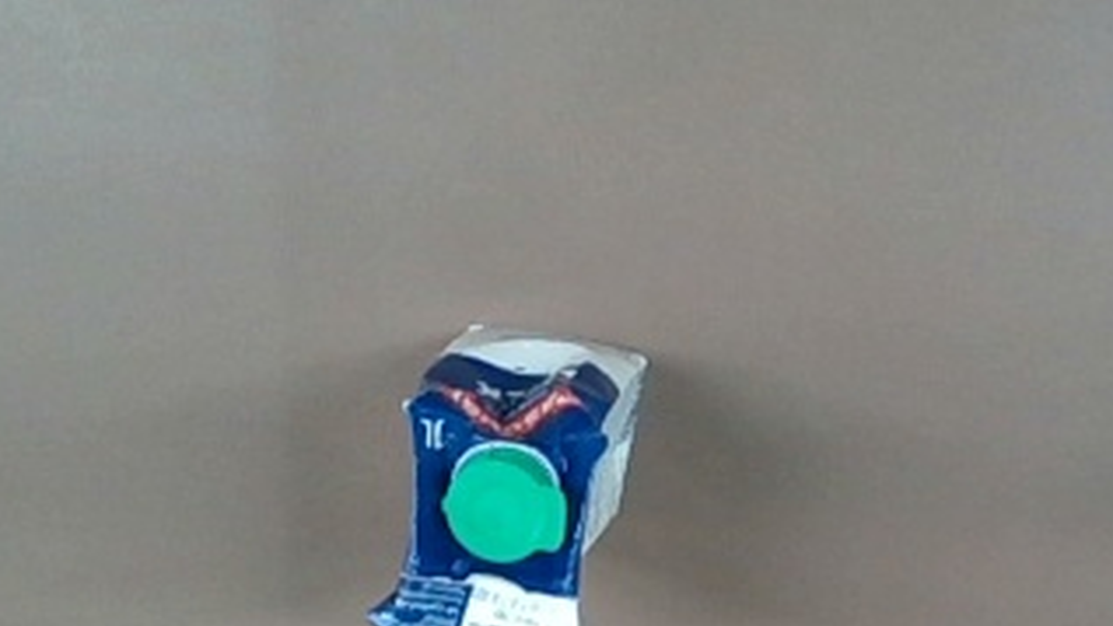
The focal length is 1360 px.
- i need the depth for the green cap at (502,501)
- 38.0 centimetres
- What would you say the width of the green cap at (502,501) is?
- 3.4 centimetres
